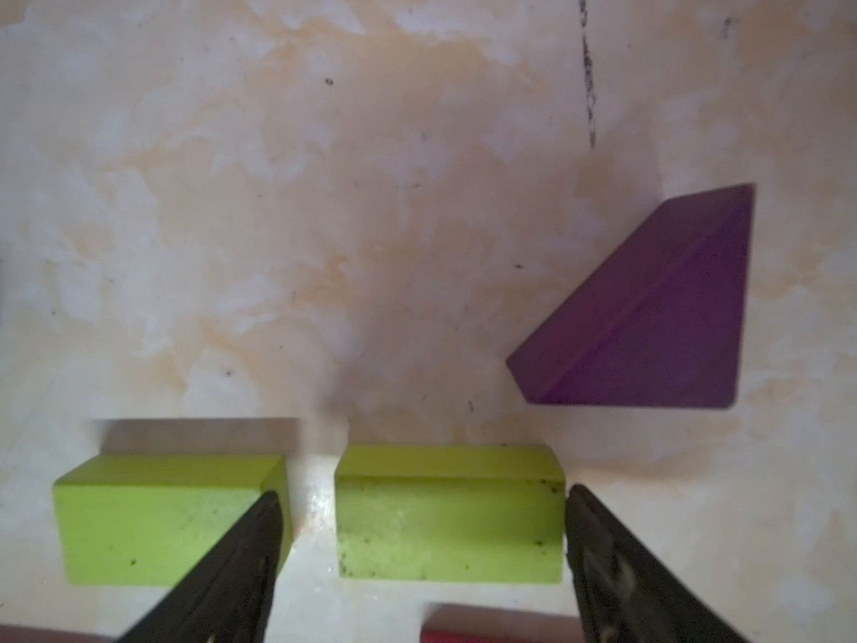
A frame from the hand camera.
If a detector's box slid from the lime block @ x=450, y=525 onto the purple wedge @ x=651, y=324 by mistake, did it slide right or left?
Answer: right
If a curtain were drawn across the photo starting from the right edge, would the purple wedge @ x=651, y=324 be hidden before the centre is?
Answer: yes
